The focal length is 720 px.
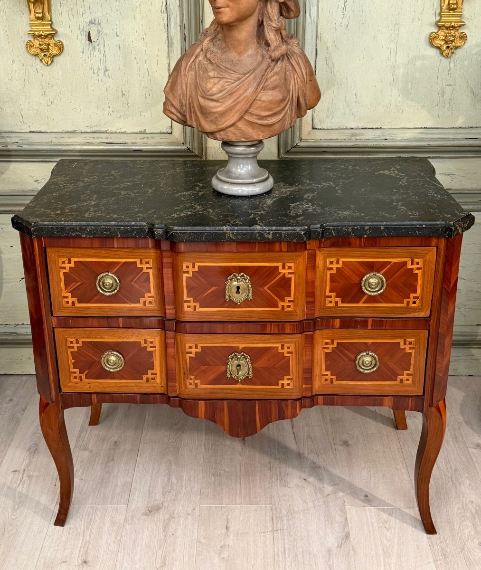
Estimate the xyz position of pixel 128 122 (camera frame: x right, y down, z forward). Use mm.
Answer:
(-428, -619, 2744)

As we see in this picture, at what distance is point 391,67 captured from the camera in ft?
8.65

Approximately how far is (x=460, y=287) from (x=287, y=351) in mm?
1201

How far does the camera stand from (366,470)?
8.63 feet

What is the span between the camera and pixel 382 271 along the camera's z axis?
203cm

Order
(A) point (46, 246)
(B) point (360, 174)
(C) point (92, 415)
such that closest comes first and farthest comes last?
(A) point (46, 246) < (B) point (360, 174) < (C) point (92, 415)

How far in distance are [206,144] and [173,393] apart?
1.04 meters

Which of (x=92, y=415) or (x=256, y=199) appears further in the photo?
(x=92, y=415)

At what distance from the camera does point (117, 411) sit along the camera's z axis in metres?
2.95

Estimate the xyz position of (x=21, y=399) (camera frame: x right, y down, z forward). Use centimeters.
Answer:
(-92, 48, 302)

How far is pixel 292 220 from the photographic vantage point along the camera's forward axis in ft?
6.57

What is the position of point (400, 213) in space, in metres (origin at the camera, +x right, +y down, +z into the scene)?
(0.45, -0.20, 2.03)

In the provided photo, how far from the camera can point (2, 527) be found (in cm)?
239

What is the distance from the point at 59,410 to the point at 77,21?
54.5 inches

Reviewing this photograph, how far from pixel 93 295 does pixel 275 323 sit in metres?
0.53

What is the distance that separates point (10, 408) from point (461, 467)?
180 centimetres

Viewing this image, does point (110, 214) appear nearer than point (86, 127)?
Yes

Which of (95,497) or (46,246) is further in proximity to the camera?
(95,497)

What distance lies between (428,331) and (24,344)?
1.81 metres

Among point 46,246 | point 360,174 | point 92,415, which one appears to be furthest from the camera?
point 92,415

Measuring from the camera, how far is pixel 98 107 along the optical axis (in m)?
2.72

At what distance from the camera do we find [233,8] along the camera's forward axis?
2.00m

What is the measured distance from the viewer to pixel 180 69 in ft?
7.06
